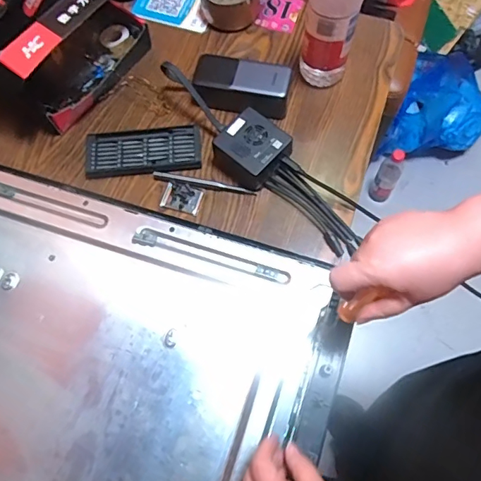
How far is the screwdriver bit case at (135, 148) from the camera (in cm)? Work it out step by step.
Edges: (85, 157), (201, 146)
Physical size parallel to the image plane ≈ 15.8 cm
Apparent size = √((201 − 85)² + (157 − 146)²) = 117 px
Focal length ≈ 470 px
Distance from the camera = focal length × physical size ÷ apparent size = 470 × 15.8 ÷ 117 = 63.5 cm
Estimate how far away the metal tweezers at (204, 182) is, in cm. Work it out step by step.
Edges: (152, 174), (256, 193)
Physical size parallel to the image plane ≈ 14.0 cm
Apparent size = √((256 − 152)² + (193 − 174)²) = 106 px
Distance from the camera = focal length × physical size ÷ apparent size = 470 × 14.0 ÷ 106 = 62.1 cm
